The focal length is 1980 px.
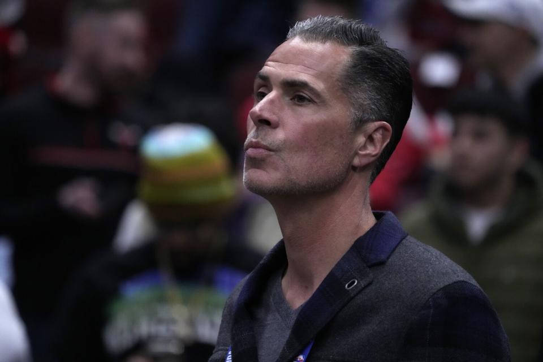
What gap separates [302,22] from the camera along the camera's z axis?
5.47 m

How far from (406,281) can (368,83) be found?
24.1 inches

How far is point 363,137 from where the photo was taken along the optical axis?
5.10 metres

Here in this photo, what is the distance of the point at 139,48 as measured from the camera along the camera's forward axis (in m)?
13.1

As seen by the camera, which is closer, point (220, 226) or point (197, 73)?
point (220, 226)

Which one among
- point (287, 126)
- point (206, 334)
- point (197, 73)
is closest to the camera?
point (287, 126)

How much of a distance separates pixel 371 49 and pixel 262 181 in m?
0.45

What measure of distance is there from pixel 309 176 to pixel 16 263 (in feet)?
23.4

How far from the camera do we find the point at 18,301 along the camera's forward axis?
39.2 feet

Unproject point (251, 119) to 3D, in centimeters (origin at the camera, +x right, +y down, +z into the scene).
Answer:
(-5, -16, 517)

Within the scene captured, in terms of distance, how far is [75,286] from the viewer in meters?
9.59

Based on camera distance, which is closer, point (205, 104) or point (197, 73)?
point (205, 104)

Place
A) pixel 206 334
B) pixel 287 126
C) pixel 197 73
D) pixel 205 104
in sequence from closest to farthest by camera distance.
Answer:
1. pixel 287 126
2. pixel 206 334
3. pixel 205 104
4. pixel 197 73

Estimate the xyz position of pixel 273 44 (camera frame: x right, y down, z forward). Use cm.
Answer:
(2, -114, 1656)

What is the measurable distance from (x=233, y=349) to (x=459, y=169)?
5856 millimetres

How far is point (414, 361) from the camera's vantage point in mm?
4535

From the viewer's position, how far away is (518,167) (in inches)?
430

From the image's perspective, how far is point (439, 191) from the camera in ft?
36.1

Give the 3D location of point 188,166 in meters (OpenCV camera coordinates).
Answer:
(-0.39, -0.07, 9.33)

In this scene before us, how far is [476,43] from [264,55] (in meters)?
3.41

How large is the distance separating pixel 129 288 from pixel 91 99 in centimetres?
354

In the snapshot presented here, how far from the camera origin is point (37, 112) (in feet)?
39.8

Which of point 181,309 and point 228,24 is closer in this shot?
point 181,309
